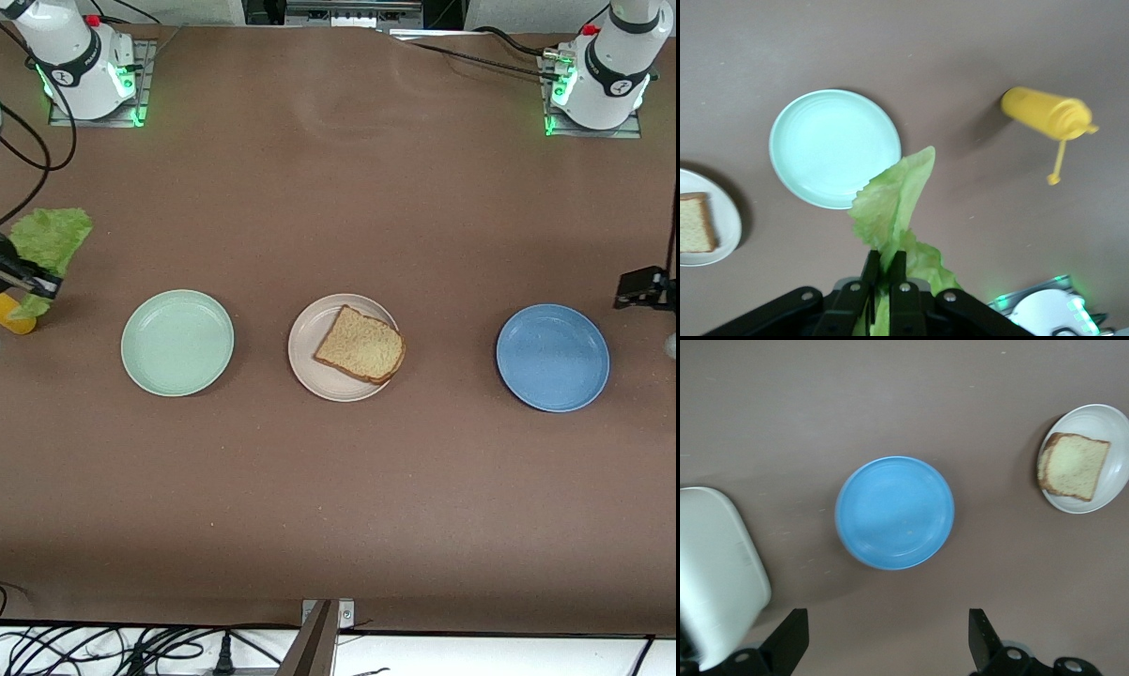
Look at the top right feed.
Question: Give an estimate of the distance between the point at x=953, y=132 and the point at x=835, y=113. Answer in centimeters. Leave out the unit.
Answer: 19.1

Question: At what distance from the camera does the lettuce leaf at pixel x=894, y=203 appear (centimeters)? Leave out the unit.
Answer: 17.0

Question: For my depth test, please say which of the point at x=911, y=43 and the point at x=986, y=151 is the farther object.
Answer: point at x=986, y=151

Question: What's the z-distance of the point at x=867, y=138 from the camera (centimeters)? Leave out the unit.
Answer: 43.8

